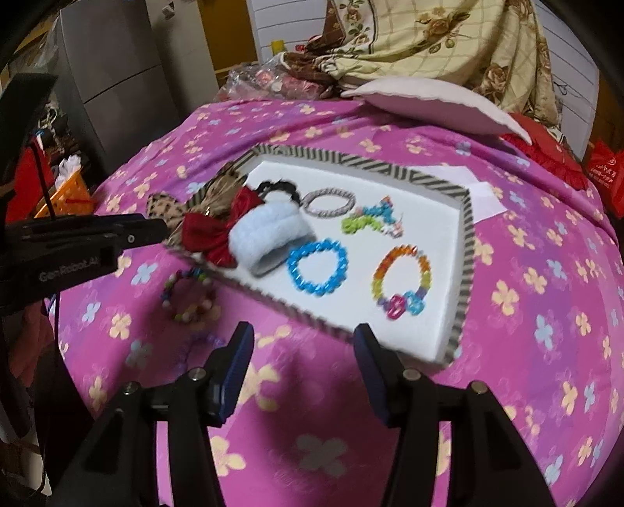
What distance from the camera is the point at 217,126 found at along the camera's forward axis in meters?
0.57

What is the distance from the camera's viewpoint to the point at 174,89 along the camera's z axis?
1.18m

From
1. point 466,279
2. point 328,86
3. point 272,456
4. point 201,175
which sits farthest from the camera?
point 328,86

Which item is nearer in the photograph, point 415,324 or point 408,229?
point 415,324

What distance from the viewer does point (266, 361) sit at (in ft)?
0.62

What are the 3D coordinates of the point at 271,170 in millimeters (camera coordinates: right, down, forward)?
(-48, -155, 360)

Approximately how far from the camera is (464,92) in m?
0.32

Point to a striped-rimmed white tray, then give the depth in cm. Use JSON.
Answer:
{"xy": [466, 249], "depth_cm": 20.1}

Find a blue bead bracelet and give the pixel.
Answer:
(318, 267)

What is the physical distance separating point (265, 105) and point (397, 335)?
0.79 metres

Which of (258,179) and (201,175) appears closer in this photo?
(258,179)

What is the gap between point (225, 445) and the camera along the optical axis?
0.15 m

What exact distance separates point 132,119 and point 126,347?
1357 millimetres

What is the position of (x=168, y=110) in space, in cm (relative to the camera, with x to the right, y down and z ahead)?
(-81.5, -95.6, 106.3)

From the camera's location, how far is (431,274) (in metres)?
0.22

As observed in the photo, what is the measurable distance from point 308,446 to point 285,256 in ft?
0.58

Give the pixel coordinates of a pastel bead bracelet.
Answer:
[191,293]

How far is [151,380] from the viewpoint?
0.18 metres

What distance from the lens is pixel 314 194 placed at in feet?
0.99

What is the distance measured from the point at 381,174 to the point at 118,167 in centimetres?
136.1

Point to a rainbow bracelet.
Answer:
(403, 281)
